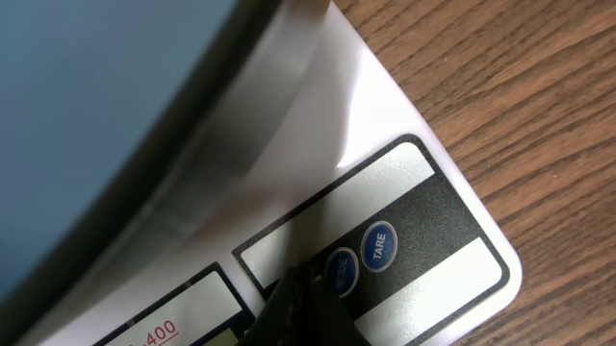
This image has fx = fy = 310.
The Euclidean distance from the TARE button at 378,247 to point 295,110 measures 5.0 centimeters.
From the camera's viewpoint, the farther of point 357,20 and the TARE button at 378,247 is point 357,20.
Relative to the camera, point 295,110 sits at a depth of 10.0 centimeters.
